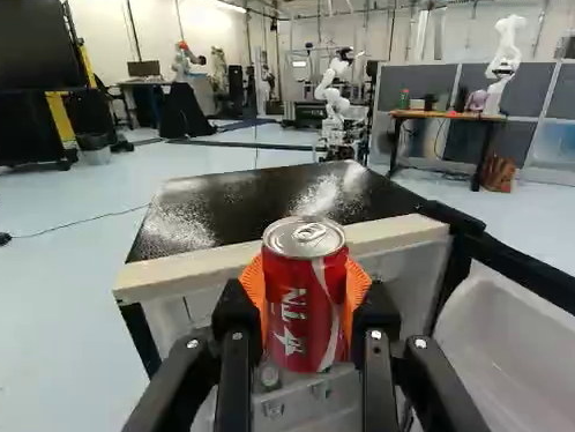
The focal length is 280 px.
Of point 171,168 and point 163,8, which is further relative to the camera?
point 163,8

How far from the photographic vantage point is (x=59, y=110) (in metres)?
3.94

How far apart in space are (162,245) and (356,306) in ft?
0.99

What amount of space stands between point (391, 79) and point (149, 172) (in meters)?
3.00

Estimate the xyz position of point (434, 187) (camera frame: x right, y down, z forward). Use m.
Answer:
(1.547, -0.292, 2.770)

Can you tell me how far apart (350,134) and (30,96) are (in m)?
3.52

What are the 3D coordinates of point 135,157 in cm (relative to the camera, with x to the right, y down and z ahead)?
(-218.8, -83.8, 420.4)

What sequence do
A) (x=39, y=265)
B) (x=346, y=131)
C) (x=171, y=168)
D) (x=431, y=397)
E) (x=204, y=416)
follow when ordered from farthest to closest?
(x=171, y=168), (x=346, y=131), (x=39, y=265), (x=204, y=416), (x=431, y=397)

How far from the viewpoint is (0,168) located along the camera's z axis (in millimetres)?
3937

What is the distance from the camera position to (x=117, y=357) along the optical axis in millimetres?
1101

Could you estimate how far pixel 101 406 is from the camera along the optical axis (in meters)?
0.93

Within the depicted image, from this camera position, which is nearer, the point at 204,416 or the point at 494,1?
the point at 204,416

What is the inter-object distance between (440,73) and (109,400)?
3.49m

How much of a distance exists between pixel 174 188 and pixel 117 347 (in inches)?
37.66

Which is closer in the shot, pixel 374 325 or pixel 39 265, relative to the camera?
pixel 374 325

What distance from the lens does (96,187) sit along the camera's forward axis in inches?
118.12

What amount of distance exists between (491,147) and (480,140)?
0.21 meters

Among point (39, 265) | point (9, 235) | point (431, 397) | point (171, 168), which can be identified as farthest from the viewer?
point (171, 168)

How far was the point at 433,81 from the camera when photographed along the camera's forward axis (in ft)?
9.09

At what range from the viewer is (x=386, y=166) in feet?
11.02

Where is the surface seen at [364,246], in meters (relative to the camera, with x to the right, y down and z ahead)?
(0.103, 0.041, 0.356)

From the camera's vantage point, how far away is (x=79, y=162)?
400.3 centimetres

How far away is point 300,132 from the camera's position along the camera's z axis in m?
5.84
